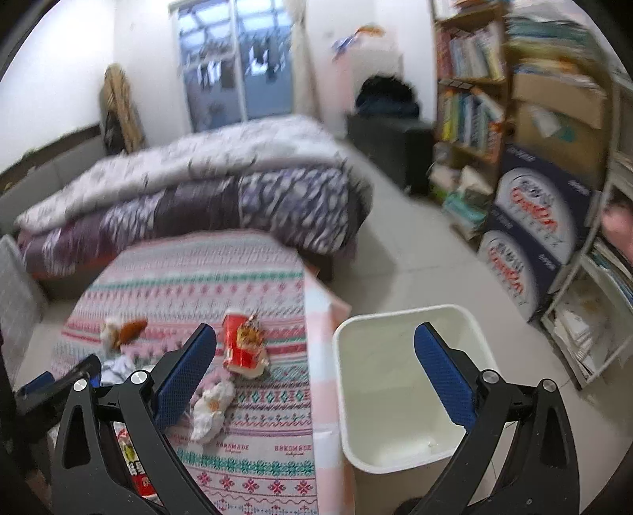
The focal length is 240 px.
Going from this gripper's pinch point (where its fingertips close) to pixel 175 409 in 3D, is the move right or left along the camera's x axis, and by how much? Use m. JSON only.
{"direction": "left", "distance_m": 0.051}

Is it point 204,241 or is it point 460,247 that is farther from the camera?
point 460,247

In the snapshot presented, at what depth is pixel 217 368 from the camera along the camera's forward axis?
283 mm

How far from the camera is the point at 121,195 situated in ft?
2.012

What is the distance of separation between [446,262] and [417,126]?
2.419ft

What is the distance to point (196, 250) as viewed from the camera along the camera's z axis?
1.586 feet

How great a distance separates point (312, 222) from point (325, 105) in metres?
2.123

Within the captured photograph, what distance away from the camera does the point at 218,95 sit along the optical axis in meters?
2.003

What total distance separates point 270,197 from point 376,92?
58.97 inches

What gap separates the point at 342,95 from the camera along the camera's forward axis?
1891 mm

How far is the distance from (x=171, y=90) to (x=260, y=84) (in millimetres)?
1002

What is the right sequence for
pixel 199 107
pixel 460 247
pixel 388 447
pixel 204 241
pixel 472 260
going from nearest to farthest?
pixel 388 447, pixel 204 241, pixel 472 260, pixel 460 247, pixel 199 107

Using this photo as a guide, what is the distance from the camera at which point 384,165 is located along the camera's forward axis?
141.2cm

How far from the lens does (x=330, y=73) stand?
189.1 centimetres

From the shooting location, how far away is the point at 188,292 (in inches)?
15.51

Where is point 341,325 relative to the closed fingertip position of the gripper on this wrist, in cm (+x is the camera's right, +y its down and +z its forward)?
(3.3, 5.6, 20.2)

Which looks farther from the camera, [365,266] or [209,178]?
[365,266]

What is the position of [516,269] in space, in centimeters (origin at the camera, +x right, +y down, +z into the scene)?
(65.3, 3.6, 60.3)

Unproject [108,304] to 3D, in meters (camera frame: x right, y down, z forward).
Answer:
(-0.448, 0.098, 0.376)

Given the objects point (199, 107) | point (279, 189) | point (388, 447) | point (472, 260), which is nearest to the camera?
point (388, 447)

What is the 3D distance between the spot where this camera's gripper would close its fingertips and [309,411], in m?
0.175

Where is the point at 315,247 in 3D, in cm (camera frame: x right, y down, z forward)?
(-0.2, -2.9, 59.6)

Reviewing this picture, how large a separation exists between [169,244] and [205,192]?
16.2cm

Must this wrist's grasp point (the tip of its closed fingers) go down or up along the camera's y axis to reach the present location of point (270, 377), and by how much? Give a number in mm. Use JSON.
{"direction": "down", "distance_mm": 110}

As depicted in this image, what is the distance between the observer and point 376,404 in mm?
410

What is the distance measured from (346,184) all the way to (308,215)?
13.8 cm

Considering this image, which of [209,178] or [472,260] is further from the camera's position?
[472,260]
